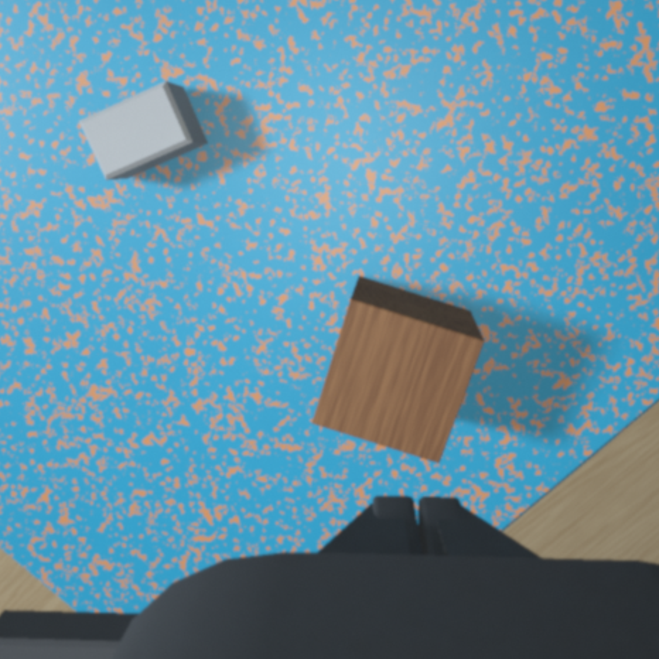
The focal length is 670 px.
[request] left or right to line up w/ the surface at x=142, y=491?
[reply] Left.
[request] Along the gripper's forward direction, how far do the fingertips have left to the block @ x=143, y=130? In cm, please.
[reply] About 9.8 centimetres.
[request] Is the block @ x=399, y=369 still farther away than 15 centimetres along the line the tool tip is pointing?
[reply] No.
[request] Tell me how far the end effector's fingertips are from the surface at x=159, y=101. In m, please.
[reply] About 0.149 metres.
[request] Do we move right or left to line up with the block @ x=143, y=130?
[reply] Left.
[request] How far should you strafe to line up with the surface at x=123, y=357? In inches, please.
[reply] 3.9 inches to the left.
